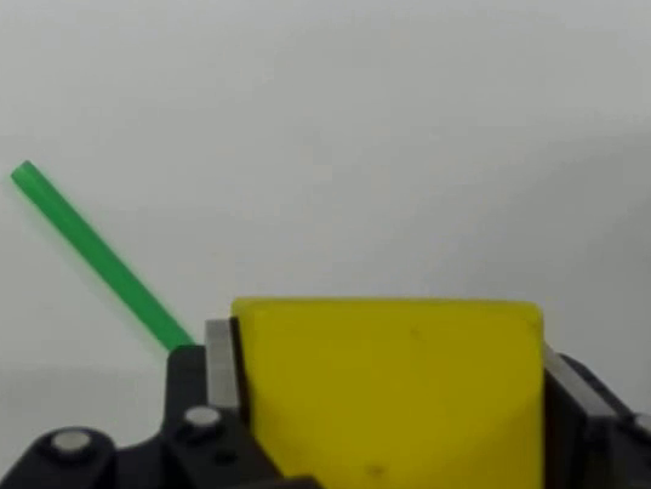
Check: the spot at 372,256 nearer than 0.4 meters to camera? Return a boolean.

True

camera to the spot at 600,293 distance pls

0.287 meters.

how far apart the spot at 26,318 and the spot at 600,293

0.180 meters.

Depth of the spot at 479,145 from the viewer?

0.281 meters.

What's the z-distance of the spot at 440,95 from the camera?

0.279 meters.

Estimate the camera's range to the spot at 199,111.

0.273 meters.

